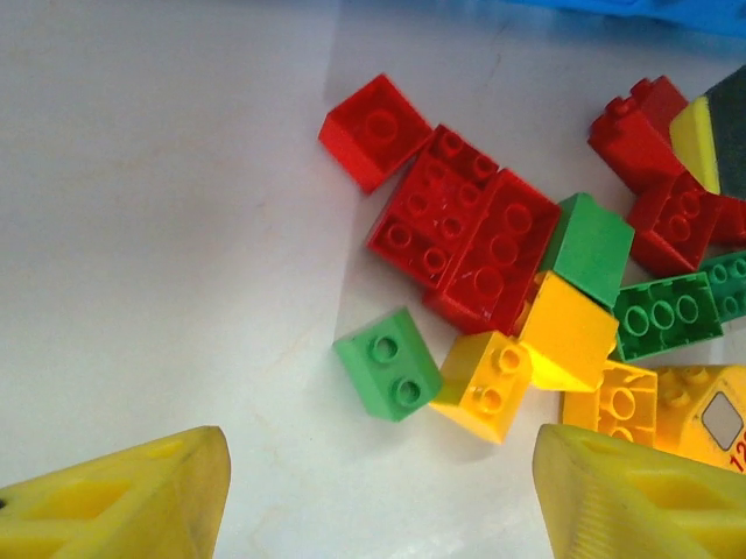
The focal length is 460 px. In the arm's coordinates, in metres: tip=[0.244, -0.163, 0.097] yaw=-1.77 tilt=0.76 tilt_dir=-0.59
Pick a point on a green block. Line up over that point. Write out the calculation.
Green block: pixel (392, 369)
Going straight down, the gripper lands at: (306, 425)
Gap right in the image ≈ 0.023 m
Gap up in the image ≈ 0.019 m
Image right, in the arm's axes = (cos(yaw), sin(yaw)) = (cos(-1.77), sin(-1.77)) = (-0.198, -0.980)
Image up, in the arm's axes = (-sin(yaw), cos(yaw)) = (0.980, -0.198)
Move = gap right × image right + gap up × image up = 0.023 × (-0.198, -0.980) + 0.019 × (0.980, -0.198) = (0.014, -0.026) m
Goal = tip + move = (0.244, -0.163) + (0.014, -0.026) = (0.258, -0.189) m
Length of the move = √(0.014² + (-0.026)²) = 0.030 m
Lined up already (within 0.02 m)? 0.030 ≥ 0.02, so no
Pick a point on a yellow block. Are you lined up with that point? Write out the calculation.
Yellow block: pixel (485, 369)
Going straight down, the gripper lands at: (306, 425)
Gap right in the image ≈ 0.057 m
Gap up in the image ≈ 0.020 m
Image right, in the arm's axes = (cos(yaw), sin(yaw)) = (cos(-1.77), sin(-1.77)) = (-0.198, -0.980)
Image up, in the arm's axes = (-sin(yaw), cos(yaw)) = (0.980, -0.198)
Move = gap right × image right + gap up × image up = 0.057 × (-0.198, -0.980) + 0.020 × (0.980, -0.198) = (0.008, -0.060) m
Goal = tip + move = (0.244, -0.163) + (0.008, -0.060) = (0.252, -0.223) m
Length of the move = √(0.008² + (-0.060)²) = 0.061 m
Lined up (within 0.02 m)? 0.061 ≥ 0.02, so no
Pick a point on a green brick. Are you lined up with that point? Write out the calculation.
Green brick: pixel (664, 315)
Going straight down, the gripper lands at: (306, 425)
Gap right in the image ≈ 0.158 m
Gap up in the image ≈ 0.045 m
Image right, in the arm's axes = (cos(yaw), sin(yaw)) = (cos(-1.77), sin(-1.77)) = (-0.198, -0.980)
Image up, in the arm's axes = (-sin(yaw), cos(yaw)) = (0.980, -0.198)
Move = gap right × image right + gap up × image up = 0.158 × (-0.198, -0.980) + 0.045 × (0.980, -0.198) = (0.013, -0.164) m
Goal = tip + move = (0.244, -0.163) + (0.013, -0.164) = (0.257, -0.327) m
Length of the move = √(0.013² + (-0.164)²) = 0.165 m
Lined up (within 0.02 m)? 0.165 ≥ 0.02, so no
